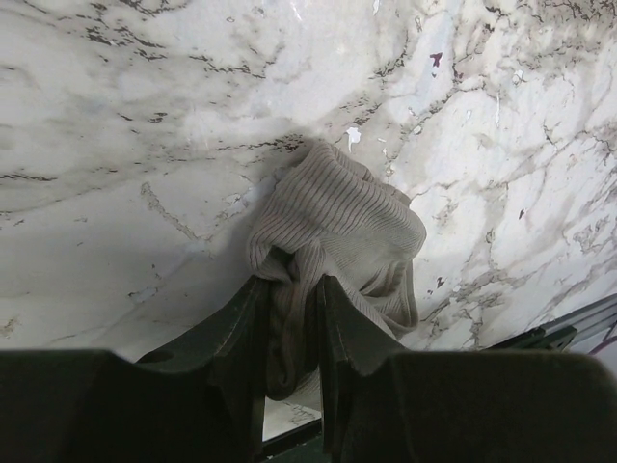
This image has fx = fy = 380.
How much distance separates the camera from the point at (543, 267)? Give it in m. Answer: 0.331 m
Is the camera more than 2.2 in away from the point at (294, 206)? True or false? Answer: True
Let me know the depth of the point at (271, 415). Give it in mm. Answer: 206 mm
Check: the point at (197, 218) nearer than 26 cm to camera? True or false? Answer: True
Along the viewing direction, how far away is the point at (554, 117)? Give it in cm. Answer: 22.1 cm
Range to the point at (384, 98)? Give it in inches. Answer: 5.7 in
